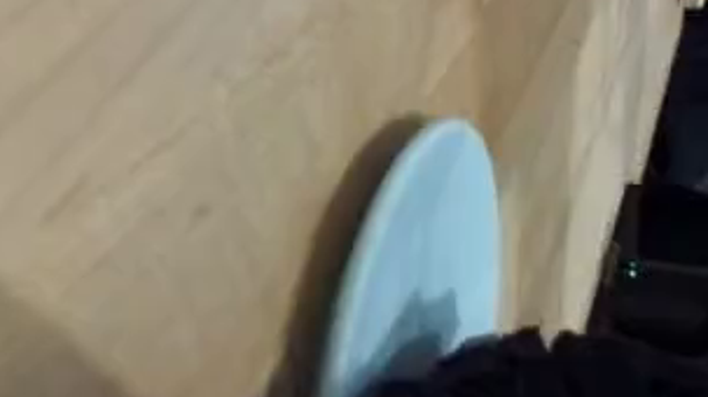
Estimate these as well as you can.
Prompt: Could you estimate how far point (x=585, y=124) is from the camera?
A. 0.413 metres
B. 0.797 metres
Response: A.

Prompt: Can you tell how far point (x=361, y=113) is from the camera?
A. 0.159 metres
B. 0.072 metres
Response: A.

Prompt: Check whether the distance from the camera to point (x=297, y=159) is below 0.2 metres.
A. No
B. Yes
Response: B.

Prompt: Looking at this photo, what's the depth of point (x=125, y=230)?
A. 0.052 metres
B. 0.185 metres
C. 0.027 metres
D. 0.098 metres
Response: D.

